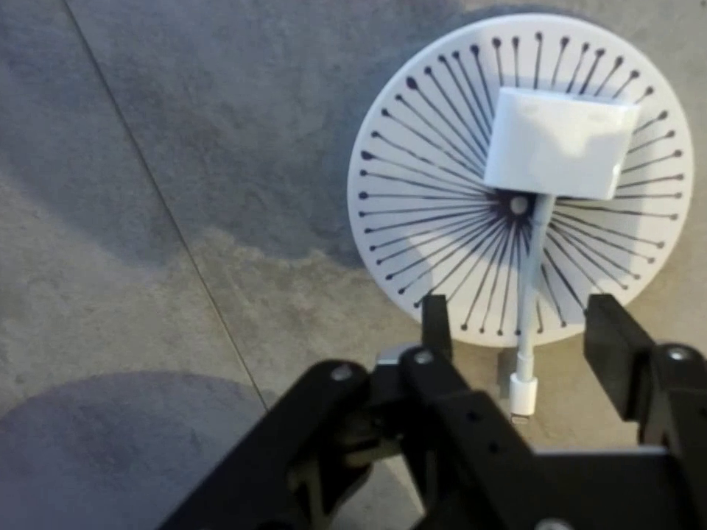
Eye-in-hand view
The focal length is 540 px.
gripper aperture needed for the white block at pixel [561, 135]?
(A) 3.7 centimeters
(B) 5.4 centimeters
A
